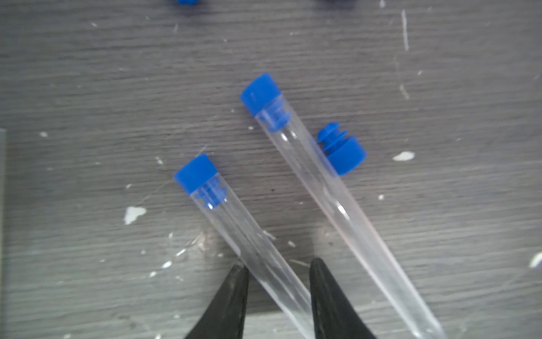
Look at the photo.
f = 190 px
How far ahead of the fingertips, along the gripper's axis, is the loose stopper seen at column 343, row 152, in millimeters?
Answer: 14mm.
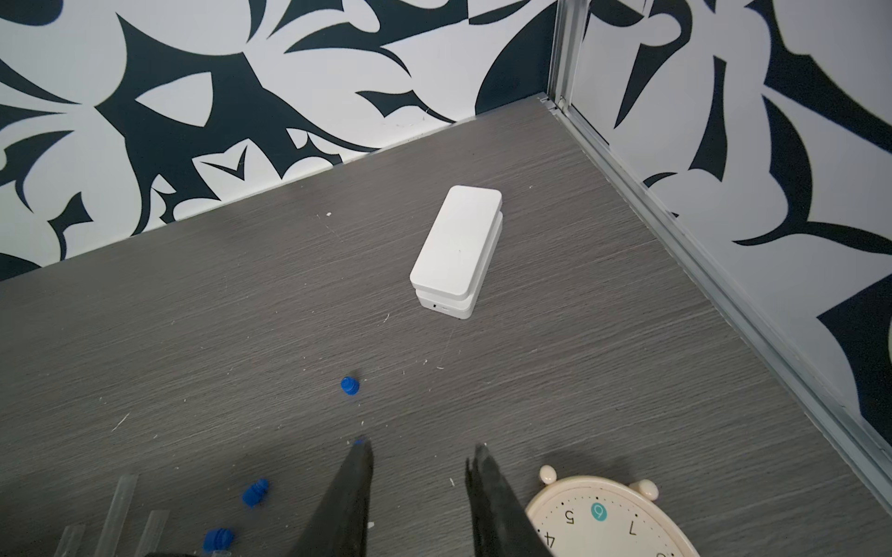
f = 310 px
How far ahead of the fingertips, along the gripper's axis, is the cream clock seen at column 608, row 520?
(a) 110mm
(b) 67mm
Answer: b
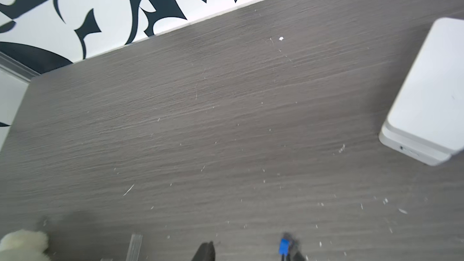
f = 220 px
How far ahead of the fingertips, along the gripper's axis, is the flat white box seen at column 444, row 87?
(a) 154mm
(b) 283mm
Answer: a
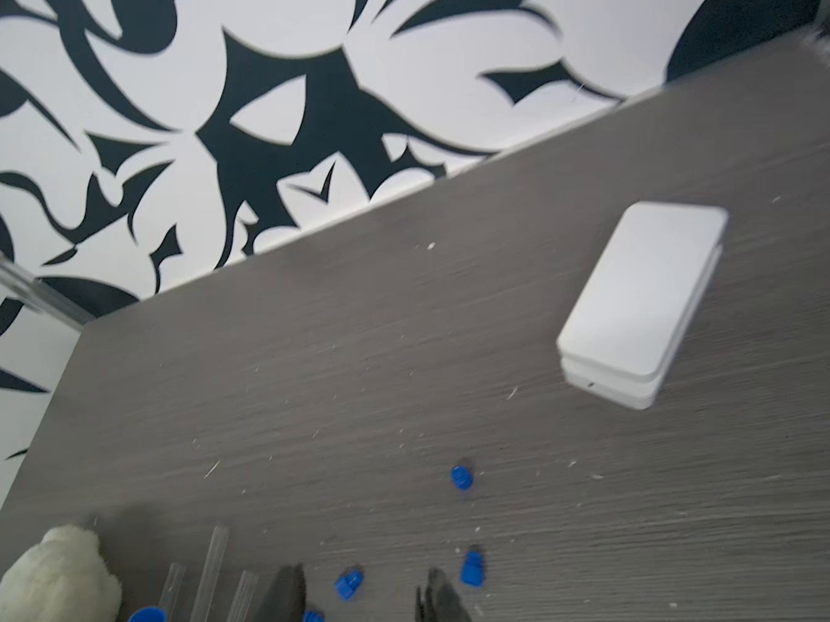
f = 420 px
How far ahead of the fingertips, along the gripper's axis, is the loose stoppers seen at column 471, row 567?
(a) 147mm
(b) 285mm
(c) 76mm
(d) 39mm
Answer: a
